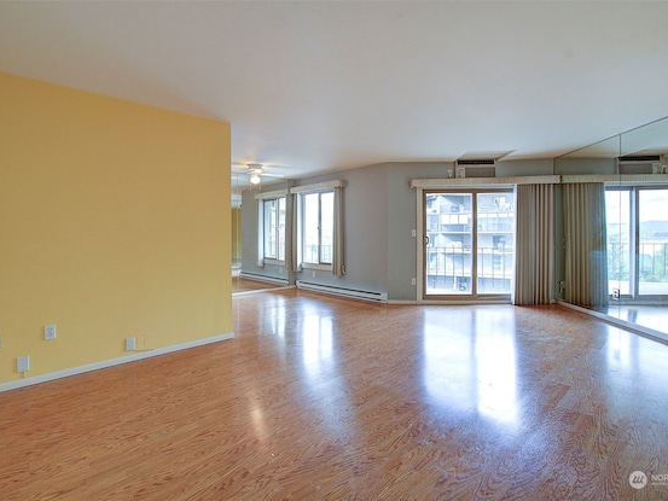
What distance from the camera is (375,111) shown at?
3.47 metres

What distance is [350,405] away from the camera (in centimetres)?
241

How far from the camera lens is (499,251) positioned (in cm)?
592

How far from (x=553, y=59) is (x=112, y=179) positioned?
3623 millimetres

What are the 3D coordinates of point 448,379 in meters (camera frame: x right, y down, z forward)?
(0.92, 1.04, 2.83)

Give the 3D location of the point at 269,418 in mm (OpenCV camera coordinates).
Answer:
(-411, 1074, 2245)

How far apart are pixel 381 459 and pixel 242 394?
1.19m

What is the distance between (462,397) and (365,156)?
12.8 ft

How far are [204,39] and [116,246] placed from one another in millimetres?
1963

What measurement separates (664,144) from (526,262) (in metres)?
2.23

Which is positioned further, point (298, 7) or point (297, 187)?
point (297, 187)

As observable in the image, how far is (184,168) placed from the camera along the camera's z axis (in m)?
3.53

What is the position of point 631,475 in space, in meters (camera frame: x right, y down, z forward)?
(1.44, 1.09, 1.72)

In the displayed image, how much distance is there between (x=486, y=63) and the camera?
8.24 feet

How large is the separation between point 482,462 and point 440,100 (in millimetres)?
2825

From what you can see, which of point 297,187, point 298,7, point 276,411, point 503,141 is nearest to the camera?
point 298,7

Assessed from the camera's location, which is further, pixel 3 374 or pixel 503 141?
pixel 503 141

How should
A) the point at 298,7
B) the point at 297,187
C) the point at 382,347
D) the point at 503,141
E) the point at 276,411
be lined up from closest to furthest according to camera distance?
the point at 298,7, the point at 276,411, the point at 382,347, the point at 503,141, the point at 297,187

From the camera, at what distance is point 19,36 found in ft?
7.05

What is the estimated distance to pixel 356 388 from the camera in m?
2.68

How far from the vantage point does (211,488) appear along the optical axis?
1630 mm

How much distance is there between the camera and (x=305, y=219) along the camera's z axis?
24.5ft
